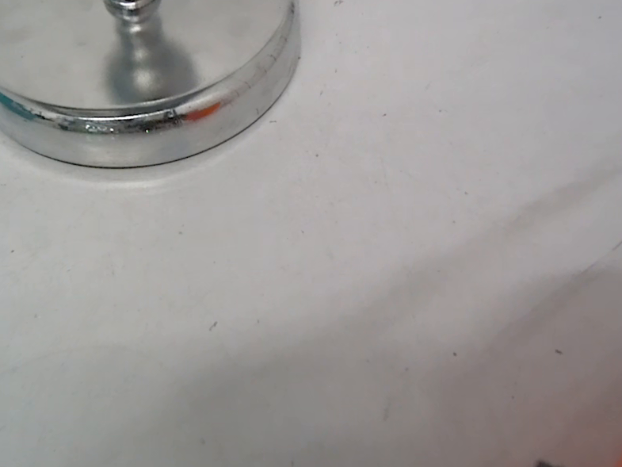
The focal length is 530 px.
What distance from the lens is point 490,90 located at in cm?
23.6

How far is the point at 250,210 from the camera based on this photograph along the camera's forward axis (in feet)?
0.638

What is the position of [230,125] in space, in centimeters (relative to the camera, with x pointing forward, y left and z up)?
(20.9, 3.4, 4.1)

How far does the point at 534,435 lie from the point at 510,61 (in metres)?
0.156

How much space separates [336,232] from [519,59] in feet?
0.413

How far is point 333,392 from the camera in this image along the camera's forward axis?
0.163 metres

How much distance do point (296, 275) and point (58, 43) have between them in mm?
131

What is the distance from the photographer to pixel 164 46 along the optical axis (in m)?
0.206

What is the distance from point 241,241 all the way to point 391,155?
2.72 inches

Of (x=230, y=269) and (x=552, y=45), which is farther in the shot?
(x=552, y=45)

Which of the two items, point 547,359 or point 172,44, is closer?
point 547,359

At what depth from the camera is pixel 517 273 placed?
18.8 centimetres

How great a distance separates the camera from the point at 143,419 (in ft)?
0.506

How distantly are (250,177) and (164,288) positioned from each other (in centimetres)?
5.2

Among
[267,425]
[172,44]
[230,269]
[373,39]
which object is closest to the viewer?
[267,425]

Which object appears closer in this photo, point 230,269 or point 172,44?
point 230,269

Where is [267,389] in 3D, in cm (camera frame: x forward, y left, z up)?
(16.2, 1.4, -4.3)

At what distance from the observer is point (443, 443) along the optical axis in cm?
15.8

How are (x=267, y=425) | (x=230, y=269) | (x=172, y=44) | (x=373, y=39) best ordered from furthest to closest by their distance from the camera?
(x=373, y=39)
(x=172, y=44)
(x=230, y=269)
(x=267, y=425)

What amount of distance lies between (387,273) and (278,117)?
0.078m

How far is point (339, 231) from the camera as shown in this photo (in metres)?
0.193

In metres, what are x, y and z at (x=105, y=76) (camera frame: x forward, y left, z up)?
(0.196, 0.080, 0.057)

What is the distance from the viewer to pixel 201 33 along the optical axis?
0.211m
